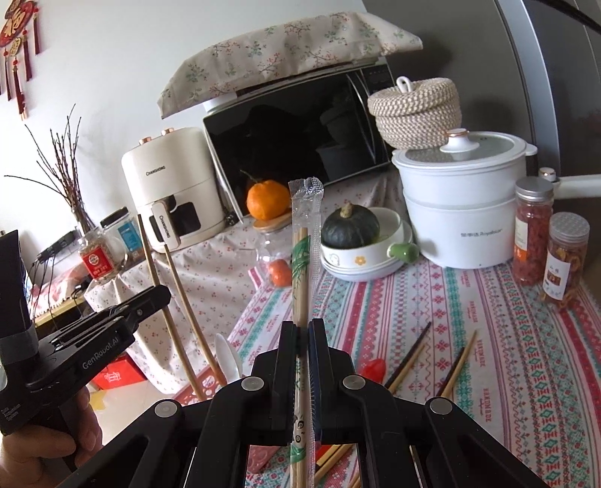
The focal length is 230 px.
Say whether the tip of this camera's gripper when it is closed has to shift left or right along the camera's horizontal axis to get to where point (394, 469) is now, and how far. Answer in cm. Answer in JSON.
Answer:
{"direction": "right", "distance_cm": 2.0}

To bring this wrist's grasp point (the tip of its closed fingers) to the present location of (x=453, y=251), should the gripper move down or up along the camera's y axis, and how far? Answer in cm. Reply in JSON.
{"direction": "up", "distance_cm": 3.8}

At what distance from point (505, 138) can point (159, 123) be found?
3.150 ft

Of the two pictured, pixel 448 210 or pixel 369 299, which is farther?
pixel 369 299

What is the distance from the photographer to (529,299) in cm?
28.8

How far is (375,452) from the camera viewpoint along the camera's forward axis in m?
0.052

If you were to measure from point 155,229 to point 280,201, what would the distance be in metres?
0.371

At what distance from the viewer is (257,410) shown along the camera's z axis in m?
0.074

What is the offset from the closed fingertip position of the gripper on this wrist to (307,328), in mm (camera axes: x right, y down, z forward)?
(1, -3, -11)

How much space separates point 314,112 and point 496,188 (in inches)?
16.55

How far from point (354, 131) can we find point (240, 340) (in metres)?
0.516

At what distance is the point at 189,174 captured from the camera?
0.626 m

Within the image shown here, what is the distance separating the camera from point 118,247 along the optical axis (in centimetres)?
65.0

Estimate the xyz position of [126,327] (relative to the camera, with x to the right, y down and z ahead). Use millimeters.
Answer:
(-112, 48, 146)

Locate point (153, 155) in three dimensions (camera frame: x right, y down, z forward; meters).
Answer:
(-0.359, -0.234, 0.570)

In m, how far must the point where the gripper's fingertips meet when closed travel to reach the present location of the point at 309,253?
0.036

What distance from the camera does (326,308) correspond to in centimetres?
44.2

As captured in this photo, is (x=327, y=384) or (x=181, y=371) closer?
(x=327, y=384)

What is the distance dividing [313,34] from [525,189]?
1.698 ft

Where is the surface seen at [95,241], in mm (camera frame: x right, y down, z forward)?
(-573, -30, 612)

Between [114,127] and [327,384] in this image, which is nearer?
[327,384]

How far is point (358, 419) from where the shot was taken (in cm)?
7.0

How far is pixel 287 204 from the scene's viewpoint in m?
0.516

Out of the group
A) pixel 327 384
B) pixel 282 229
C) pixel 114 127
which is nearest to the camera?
pixel 327 384

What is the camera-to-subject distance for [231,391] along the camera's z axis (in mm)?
76

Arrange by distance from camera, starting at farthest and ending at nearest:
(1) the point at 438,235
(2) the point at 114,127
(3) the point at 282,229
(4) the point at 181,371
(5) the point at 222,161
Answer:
(2) the point at 114,127, (4) the point at 181,371, (5) the point at 222,161, (3) the point at 282,229, (1) the point at 438,235
